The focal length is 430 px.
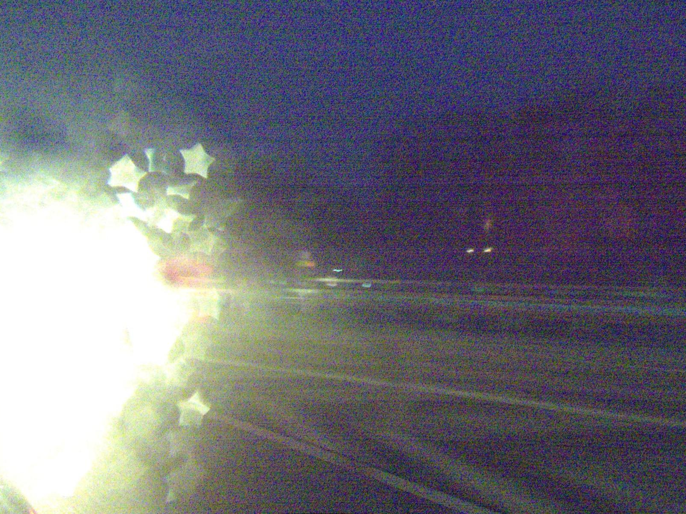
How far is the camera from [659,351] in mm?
9779

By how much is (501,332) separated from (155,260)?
1946 inches

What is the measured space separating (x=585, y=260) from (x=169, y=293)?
30.5 m

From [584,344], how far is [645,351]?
4.04 feet

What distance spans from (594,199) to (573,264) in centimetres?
783

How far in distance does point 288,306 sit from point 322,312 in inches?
57.2

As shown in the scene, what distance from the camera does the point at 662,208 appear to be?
138ft

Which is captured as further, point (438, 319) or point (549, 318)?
point (438, 319)

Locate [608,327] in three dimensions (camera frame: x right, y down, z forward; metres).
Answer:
(7.38, 1.92, 12.25)

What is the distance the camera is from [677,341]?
38.0 feet

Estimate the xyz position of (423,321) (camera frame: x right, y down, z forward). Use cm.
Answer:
(273, 213, 1466)

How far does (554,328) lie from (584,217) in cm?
2988

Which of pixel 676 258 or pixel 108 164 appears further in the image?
pixel 108 164

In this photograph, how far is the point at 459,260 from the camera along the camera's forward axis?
1640 inches

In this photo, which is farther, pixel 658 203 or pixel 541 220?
pixel 658 203

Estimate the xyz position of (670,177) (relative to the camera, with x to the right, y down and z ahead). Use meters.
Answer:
(29.89, -7.12, 40.37)

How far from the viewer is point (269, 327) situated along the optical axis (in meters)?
12.5

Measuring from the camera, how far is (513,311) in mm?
13122

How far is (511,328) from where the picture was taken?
43.6ft

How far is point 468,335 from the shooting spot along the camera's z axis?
13569mm

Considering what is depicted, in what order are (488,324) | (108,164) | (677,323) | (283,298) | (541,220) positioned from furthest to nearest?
(108,164) > (541,220) > (283,298) > (488,324) > (677,323)

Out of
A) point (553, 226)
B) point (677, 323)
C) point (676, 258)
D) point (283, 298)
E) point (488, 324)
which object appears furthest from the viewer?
point (553, 226)

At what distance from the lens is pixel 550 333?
40.4 ft
